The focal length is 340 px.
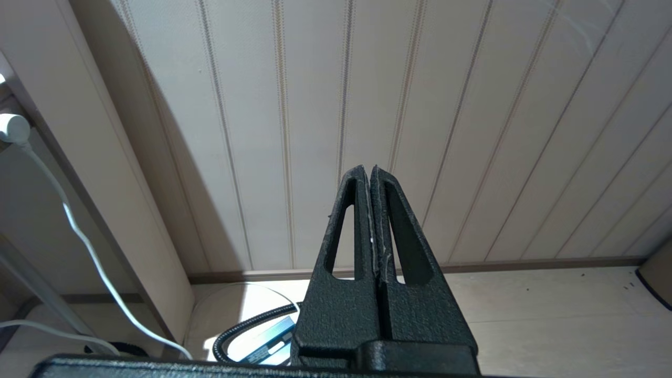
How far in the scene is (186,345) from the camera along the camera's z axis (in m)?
0.992

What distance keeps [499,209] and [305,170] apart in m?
0.593

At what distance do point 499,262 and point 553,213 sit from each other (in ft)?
0.865

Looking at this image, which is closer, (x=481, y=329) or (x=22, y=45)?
(x=22, y=45)

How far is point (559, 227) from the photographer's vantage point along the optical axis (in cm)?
108.7

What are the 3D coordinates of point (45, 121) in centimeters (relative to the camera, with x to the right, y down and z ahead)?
(-42.5, -9.7, 48.5)

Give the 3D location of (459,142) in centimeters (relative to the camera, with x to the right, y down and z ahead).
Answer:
(29.6, -11.5, 83.6)

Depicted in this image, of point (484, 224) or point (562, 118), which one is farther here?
point (484, 224)

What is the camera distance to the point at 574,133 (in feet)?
2.731

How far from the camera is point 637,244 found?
46.96 inches

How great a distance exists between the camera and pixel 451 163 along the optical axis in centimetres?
88.1

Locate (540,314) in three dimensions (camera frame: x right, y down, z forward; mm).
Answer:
(659, 411, 1102)

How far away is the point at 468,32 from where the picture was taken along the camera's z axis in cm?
65.7

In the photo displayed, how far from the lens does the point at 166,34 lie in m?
0.635

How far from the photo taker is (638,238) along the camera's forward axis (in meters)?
1.161

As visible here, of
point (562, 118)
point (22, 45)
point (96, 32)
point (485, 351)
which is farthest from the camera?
point (485, 351)

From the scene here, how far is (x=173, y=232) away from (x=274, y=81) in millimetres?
573

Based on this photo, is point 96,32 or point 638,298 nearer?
point 96,32

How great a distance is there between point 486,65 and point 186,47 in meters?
0.606

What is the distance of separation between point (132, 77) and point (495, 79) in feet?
2.492

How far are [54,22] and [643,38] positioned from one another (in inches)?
41.98

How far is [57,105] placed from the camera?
0.512 m

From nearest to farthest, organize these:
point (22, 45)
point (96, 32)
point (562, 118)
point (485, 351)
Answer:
point (22, 45) → point (96, 32) → point (562, 118) → point (485, 351)
